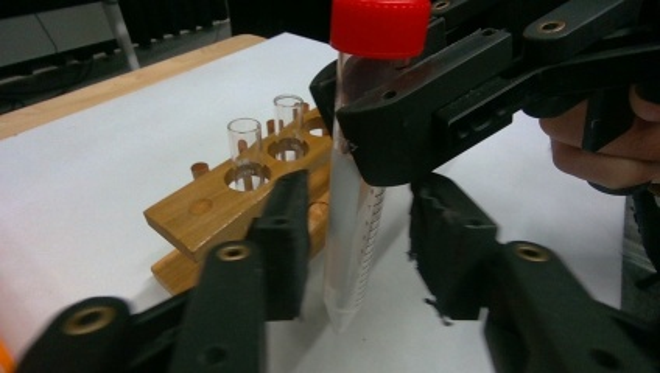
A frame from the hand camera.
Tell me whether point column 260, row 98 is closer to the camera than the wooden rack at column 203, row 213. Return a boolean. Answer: false
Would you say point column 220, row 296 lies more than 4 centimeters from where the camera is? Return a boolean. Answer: true
